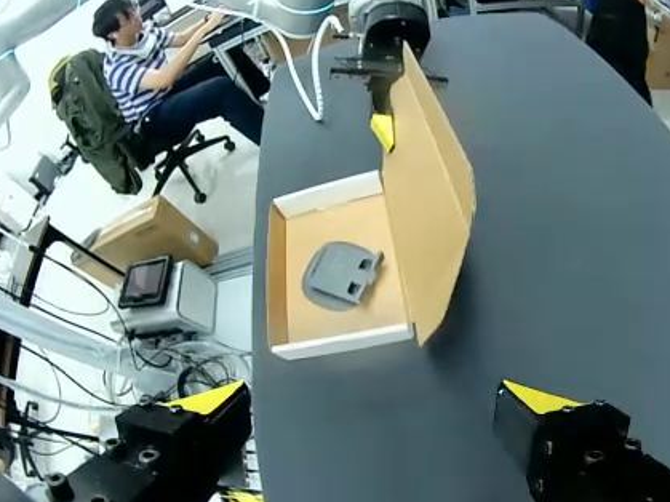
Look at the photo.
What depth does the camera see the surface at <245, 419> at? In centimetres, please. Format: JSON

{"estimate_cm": 10.3}

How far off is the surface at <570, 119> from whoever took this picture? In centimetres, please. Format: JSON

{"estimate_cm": 39.0}

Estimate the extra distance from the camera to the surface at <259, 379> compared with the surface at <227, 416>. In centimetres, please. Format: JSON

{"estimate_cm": 26.6}

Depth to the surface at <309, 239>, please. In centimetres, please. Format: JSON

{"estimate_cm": 42.7}

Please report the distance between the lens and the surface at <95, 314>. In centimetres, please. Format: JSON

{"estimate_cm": 146.1}

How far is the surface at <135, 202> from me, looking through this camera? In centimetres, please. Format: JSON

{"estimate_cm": 209.5}

